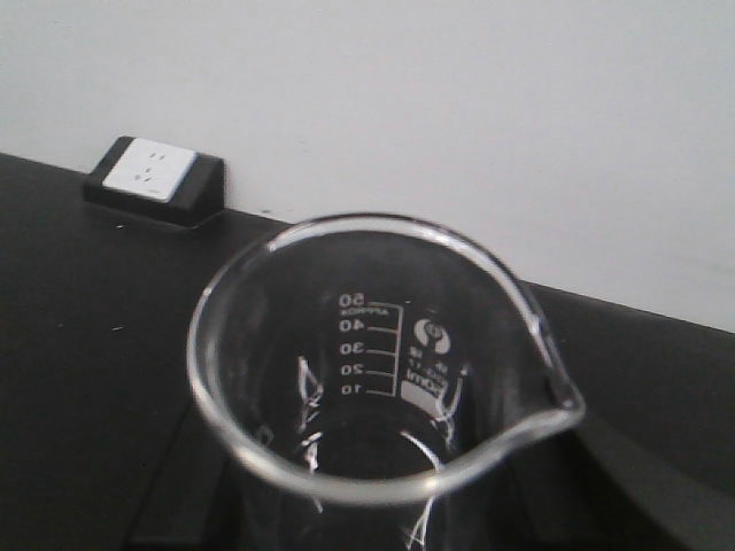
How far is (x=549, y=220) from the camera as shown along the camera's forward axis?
65.3cm

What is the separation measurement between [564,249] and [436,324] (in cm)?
58.1

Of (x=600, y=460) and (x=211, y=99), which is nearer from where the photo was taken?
(x=600, y=460)

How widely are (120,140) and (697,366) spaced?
2.347ft

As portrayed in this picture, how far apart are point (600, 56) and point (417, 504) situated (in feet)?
1.942

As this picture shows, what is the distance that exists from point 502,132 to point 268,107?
27.9 centimetres

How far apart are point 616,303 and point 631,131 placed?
20.0 cm

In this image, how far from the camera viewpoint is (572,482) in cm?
8.5

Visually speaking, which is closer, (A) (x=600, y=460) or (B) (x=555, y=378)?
(A) (x=600, y=460)

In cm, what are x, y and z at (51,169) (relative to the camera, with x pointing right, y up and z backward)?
(-43.8, 11.8, -79.7)

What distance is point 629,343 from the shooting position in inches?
22.81

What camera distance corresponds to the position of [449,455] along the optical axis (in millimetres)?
127

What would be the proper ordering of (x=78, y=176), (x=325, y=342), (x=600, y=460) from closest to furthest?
(x=600, y=460), (x=325, y=342), (x=78, y=176)

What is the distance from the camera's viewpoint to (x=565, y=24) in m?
0.573

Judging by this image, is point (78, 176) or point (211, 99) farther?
point (78, 176)

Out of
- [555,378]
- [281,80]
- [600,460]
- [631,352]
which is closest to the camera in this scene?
[600,460]

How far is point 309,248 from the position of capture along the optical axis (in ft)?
0.395

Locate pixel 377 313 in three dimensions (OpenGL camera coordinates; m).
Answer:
(0.002, -0.013, -0.126)

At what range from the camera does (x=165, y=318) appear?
50.6 cm

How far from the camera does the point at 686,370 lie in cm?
55.0

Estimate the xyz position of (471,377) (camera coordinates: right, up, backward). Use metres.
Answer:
(0.022, -0.026, -0.119)

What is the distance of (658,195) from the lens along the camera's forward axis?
24.05 inches

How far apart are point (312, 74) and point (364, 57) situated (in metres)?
0.065
